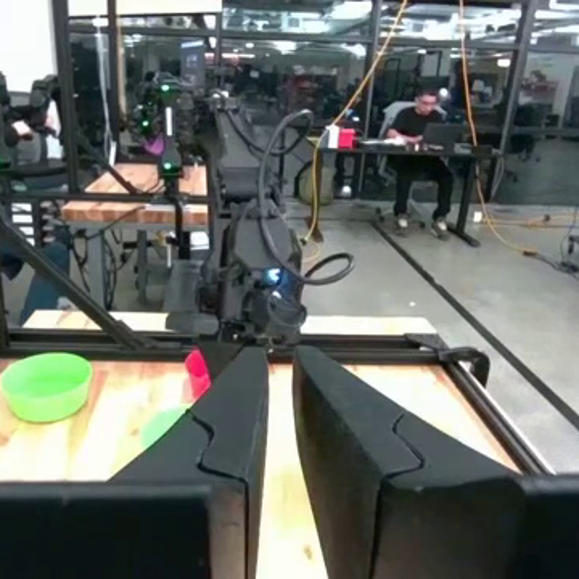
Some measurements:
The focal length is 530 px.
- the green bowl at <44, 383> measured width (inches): 4.6
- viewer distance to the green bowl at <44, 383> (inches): 28.3
